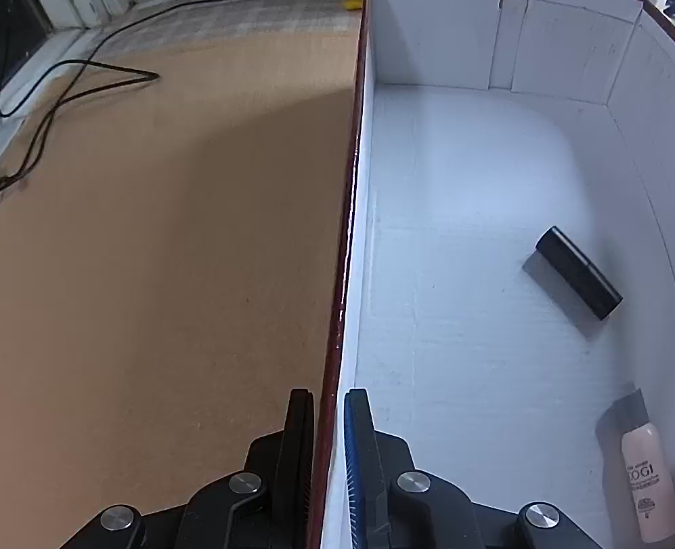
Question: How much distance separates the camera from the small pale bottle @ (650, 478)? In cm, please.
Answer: About 12.4 cm from the camera.

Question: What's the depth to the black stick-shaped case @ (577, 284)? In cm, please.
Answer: Estimated at 18.5 cm.

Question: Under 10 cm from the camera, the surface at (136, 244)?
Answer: Nope.

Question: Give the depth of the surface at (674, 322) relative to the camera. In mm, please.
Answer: About 172 mm from the camera.

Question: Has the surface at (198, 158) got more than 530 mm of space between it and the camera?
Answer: Nope.

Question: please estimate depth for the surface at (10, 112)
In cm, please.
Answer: I'd estimate 32.4 cm.

